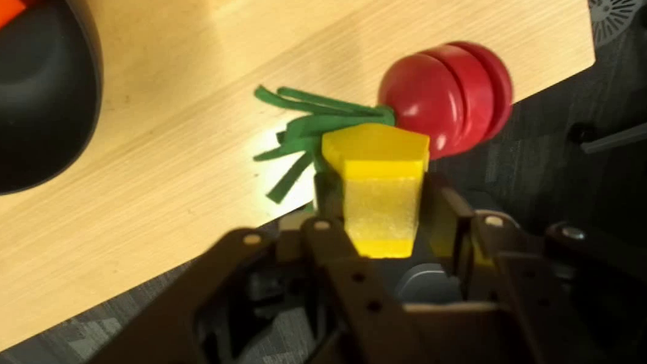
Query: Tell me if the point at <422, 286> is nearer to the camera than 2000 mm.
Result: yes
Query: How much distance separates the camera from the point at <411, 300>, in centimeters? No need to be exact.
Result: approx. 125 cm
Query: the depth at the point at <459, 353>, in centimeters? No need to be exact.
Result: approx. 8 cm
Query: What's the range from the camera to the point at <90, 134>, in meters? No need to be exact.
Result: approx. 0.25 m
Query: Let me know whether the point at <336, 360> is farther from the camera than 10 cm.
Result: no
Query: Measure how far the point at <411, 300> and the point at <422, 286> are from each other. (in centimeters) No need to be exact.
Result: approx. 6 cm
